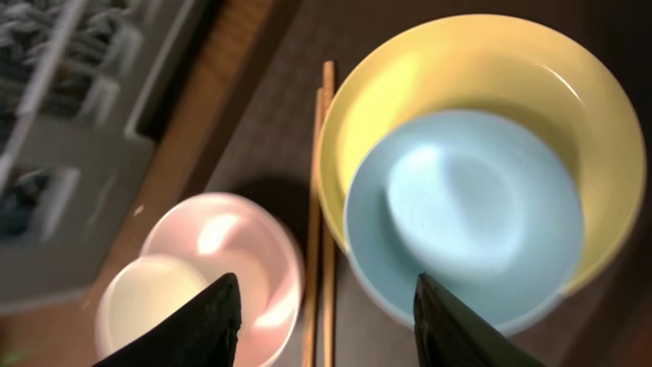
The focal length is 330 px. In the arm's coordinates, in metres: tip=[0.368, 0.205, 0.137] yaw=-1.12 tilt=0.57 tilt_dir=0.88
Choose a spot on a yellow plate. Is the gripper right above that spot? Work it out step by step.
Yellow plate: pixel (490, 62)
Where the gripper would land: (369, 256)
Offset right in the image: about 0.074 m
Offset up in the image: about 0.121 m
Image right, in the arm's axes = (cos(yaw), sin(yaw)) = (cos(-1.12), sin(-1.12)) = (0.436, -0.900)
Image up, in the arm's axes = (-sin(yaw), cos(yaw)) = (0.900, 0.436)
Move = offset right * image right + offset up * image up = 0.074 * (0.436, -0.900) + 0.121 * (0.900, 0.436) = (0.141, -0.014) m
New position = tip + move = (0.368, 0.205) + (0.141, -0.014) = (0.509, 0.191) m
Distance to move = sqrt(0.141^2 + (-0.014)^2) = 0.142 m
Lined up (within 0.02 m)? 0.142 >= 0.02, so no
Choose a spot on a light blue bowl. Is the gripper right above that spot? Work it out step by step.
Light blue bowl: pixel (463, 209)
Where the gripper would land: (369, 256)
Offset right in the image: about 0.057 m
Offset up in the image: about 0.028 m
Image right, in the arm's axes = (cos(yaw), sin(yaw)) = (cos(-1.12), sin(-1.12)) = (0.436, -0.900)
Image up, in the arm's axes = (-sin(yaw), cos(yaw)) = (0.900, 0.436)
Move = offset right * image right + offset up * image up = 0.057 * (0.436, -0.900) + 0.028 * (0.900, 0.436) = (0.050, -0.039) m
New position = tip + move = (0.368, 0.205) + (0.050, -0.039) = (0.418, 0.166) m
Distance to move = sqrt(0.050^2 + (-0.039)^2) = 0.063 m
Lined up (within 0.02 m)? 0.063 >= 0.02, so no
